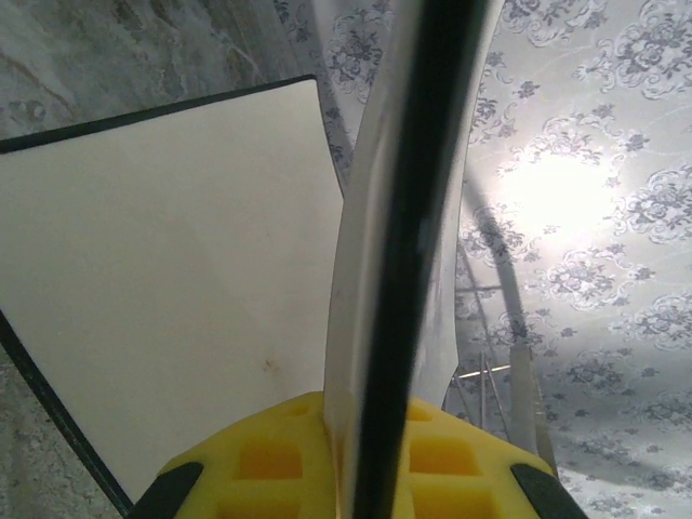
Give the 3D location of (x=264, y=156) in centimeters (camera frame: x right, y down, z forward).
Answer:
(-4.6, -5.5, 22.4)

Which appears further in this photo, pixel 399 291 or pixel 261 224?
pixel 261 224

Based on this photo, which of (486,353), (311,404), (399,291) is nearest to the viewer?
(399,291)

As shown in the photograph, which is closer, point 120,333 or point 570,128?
point 120,333

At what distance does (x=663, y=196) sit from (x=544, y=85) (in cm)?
12.6

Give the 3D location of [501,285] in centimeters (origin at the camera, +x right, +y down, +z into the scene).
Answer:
(14.1, 2.4, 39.8)

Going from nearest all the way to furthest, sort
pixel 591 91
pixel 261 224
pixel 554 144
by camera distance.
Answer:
pixel 261 224, pixel 591 91, pixel 554 144

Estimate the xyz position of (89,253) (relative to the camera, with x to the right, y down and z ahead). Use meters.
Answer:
(-0.088, -0.002, 0.142)

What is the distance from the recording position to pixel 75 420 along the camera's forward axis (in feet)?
0.425

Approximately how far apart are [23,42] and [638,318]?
0.454 meters

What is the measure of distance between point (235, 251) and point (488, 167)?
0.227 meters

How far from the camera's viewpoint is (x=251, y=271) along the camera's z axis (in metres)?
0.215

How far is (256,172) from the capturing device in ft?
0.720

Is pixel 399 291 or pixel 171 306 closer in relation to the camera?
pixel 399 291

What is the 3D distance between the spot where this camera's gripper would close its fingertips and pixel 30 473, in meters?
0.097

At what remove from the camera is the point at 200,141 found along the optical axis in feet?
0.615

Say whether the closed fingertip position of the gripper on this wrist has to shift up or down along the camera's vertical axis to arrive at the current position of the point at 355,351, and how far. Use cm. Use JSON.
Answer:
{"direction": "up", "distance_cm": 2.3}

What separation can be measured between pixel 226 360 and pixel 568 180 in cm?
28.7

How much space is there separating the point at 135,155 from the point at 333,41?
21.7 cm

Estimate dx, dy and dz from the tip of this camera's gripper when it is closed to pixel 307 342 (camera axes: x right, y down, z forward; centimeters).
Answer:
(-2.7, 1.4, 16.0)

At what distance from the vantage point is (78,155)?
5.49 inches

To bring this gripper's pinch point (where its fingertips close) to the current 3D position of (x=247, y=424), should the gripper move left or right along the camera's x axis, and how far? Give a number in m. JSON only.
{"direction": "left", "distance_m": 0.020}

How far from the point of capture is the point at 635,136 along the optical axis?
302mm

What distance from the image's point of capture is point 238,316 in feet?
0.666

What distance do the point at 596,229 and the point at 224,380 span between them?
0.312m

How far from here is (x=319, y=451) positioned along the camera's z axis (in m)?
0.068

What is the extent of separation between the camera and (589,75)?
289 millimetres
